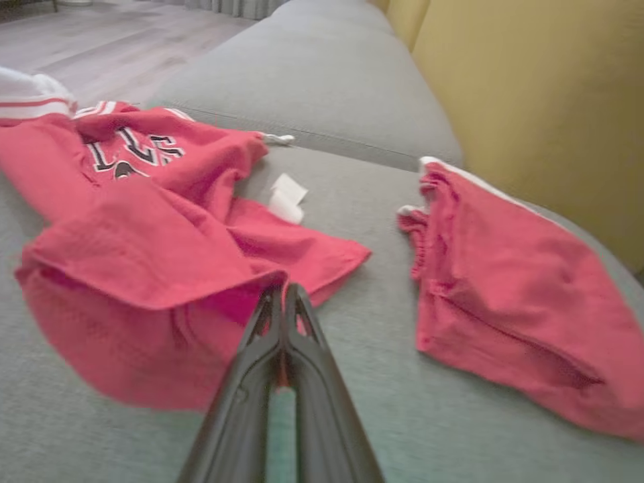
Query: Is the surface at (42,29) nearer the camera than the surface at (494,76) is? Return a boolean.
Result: false
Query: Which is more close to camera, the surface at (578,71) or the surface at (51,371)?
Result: the surface at (51,371)
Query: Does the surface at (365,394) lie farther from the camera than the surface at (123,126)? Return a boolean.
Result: false
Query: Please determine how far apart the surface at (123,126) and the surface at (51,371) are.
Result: That's roughly 24.0 cm.
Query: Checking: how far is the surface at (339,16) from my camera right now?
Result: Maybe 147.1 cm.
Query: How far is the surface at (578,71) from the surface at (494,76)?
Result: 19.1 cm or so.
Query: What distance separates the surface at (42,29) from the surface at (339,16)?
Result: Straight line: 181.7 cm.
